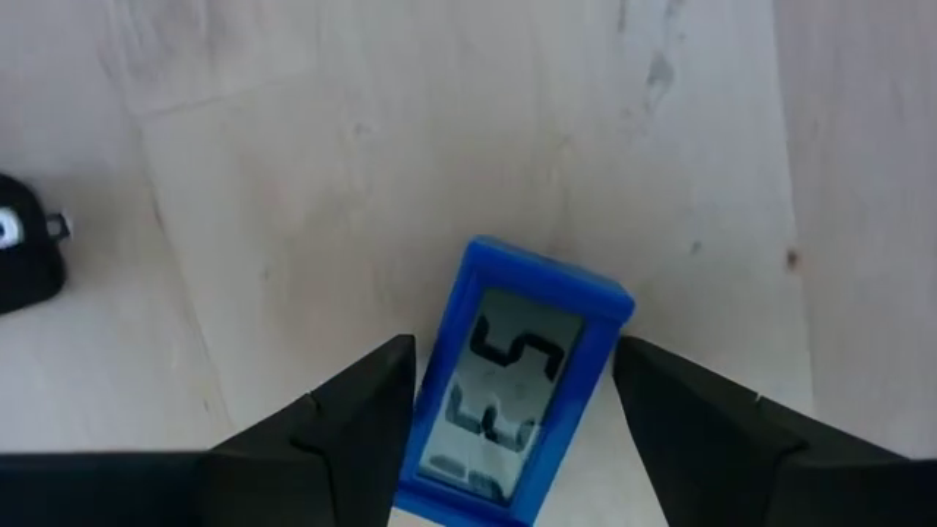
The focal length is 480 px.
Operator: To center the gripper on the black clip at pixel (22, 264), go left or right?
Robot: Going by the photo, left.
